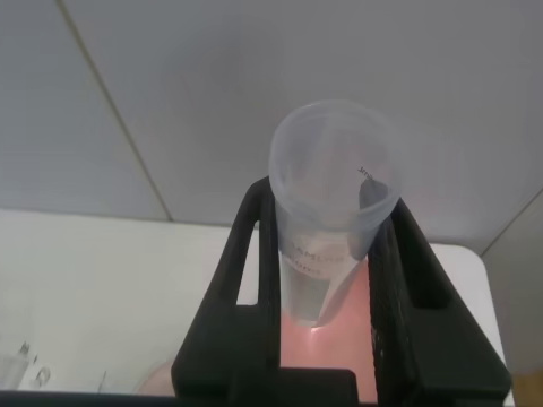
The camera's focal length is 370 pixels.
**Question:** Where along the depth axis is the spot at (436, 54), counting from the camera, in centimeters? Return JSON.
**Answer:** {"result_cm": 24}

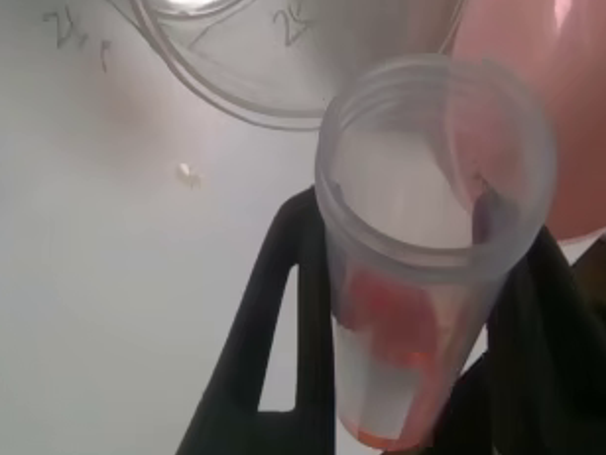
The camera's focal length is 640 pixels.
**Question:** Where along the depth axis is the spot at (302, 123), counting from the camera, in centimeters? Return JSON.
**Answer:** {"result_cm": 26}

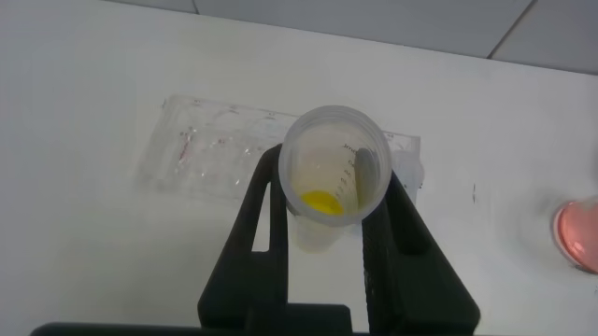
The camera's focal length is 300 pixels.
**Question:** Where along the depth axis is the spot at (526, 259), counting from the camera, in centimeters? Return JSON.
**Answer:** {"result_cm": 30}

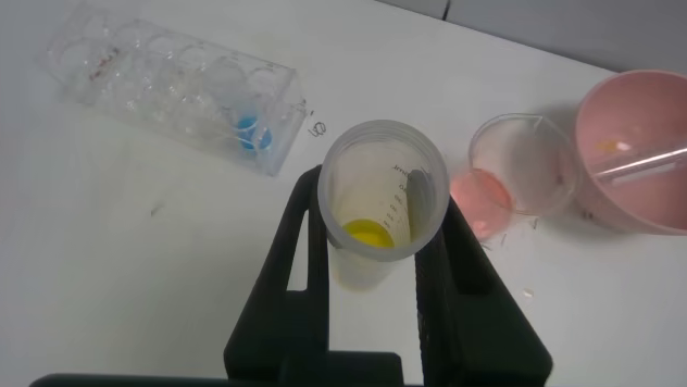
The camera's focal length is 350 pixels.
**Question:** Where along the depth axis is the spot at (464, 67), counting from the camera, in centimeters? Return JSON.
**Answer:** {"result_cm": 40}

